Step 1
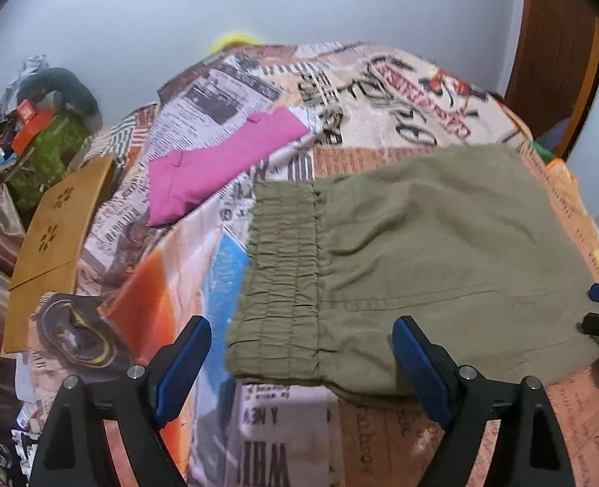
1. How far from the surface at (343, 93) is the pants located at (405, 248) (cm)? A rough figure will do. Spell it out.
thirty-nine centimetres
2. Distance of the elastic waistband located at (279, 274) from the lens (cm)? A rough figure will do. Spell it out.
seventeen centimetres
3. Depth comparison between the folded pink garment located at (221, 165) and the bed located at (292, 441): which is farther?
the folded pink garment
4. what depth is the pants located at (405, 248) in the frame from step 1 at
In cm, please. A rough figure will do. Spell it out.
eighteen centimetres
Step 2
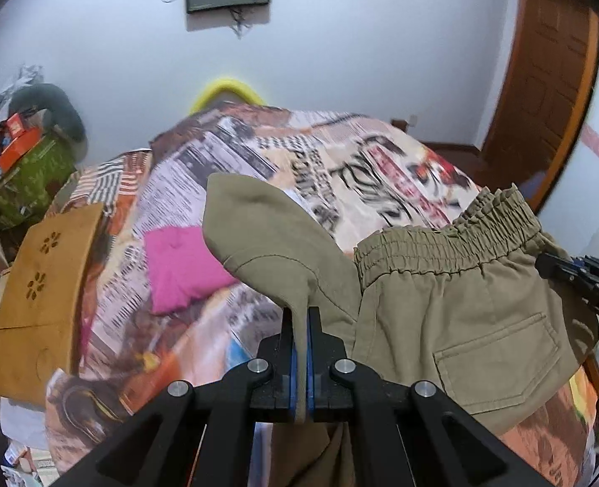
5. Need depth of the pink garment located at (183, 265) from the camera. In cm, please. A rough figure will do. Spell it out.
thirty-five centimetres
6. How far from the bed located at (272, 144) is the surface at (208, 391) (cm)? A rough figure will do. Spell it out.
fifty-four centimetres
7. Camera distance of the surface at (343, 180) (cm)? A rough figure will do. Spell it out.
fifty centimetres
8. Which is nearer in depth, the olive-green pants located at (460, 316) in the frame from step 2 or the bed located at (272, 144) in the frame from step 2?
the olive-green pants
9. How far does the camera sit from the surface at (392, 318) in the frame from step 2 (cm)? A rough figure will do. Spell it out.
fourteen centimetres
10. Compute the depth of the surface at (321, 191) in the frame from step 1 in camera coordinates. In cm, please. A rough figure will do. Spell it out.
twenty-two centimetres
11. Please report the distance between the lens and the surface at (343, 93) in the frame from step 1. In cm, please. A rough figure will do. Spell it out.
forty-four centimetres
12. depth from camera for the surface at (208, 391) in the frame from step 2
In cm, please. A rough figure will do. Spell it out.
seven centimetres
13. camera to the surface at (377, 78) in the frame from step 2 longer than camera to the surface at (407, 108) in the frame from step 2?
no
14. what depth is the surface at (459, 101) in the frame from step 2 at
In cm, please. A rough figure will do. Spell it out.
one hundred fifty centimetres
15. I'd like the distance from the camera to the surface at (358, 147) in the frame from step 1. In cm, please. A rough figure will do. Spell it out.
thirty-two centimetres
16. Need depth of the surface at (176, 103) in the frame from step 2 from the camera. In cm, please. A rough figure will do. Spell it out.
one hundred nine centimetres
